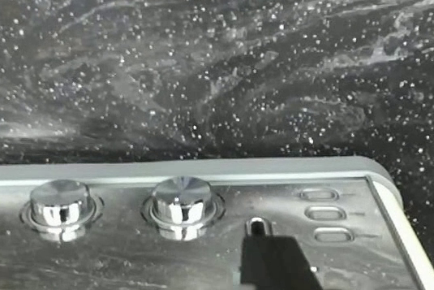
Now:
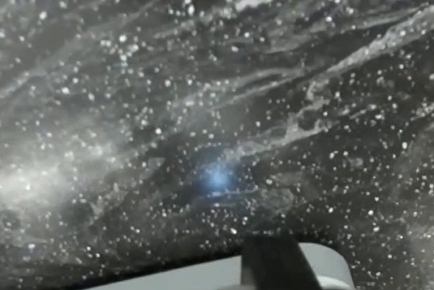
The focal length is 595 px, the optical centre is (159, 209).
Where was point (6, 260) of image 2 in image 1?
[127, 122]
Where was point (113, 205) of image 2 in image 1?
[227, 89]
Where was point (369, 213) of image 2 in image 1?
[419, 150]
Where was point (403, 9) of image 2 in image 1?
out of view
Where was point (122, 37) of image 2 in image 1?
out of view
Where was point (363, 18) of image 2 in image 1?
out of view
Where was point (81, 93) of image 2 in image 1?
out of view
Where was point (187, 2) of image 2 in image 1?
out of view
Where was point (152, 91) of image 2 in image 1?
out of view
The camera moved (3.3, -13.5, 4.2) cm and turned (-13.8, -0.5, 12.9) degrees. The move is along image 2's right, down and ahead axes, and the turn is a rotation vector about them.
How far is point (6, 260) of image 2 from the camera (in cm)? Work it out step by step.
Match in image 1: (127, 122)
Lens distortion: small
Corrected for the turn = (127, 122) rotated by (13.8, 0.5, -12.9) degrees = (94, -22)
Parallax in y = -22 − 260 = -282 px
Pixels from centre = -22 − 209 = -231 px
Depth = (focal length × move down − pixels from centre × move ahead) / parallax = (595 × (-13.5) − (-231) × 4.2) / (-282) = (-8032.5 − (-970.2)) / (-282) = -7062.3 / (-282) = 25.0 cm
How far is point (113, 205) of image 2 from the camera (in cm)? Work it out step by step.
Match in image 1: (227, 89)
Lens distortion: small
Corrected for the turn = (227, 89) rotated by (13.8, 0.5, -12.9) degrees = (190, -84)
Parallax in y = -84 − 205 = -289 px
Pixels from centre = -84 − 209 = -293 px
Depth = (focal length × move down − pixels from centre × move ahead) / parallax = (595 × (-13.5) − (-293) × 4.2) / (-289) = (-8032.5 − (-1230.6)) / (-289) = -6801.9 / (-289) = 23.5 cm
